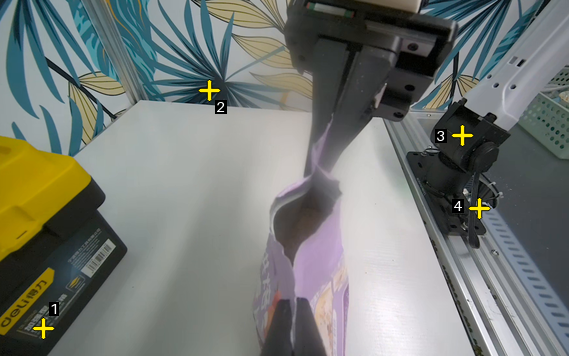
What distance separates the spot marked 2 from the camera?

Relative to the camera, the spot marked 2 sits at a depth of 67.1 cm.

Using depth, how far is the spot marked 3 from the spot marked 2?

In the real scene, the spot marked 3 and the spot marked 2 are separated by 63.4 cm, point to point.

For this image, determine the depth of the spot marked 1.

The camera is separated from the spot marked 1 by 23.2 cm.

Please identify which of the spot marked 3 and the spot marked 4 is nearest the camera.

The spot marked 3 and the spot marked 4 differ in depth, and the closer of them is the spot marked 3.

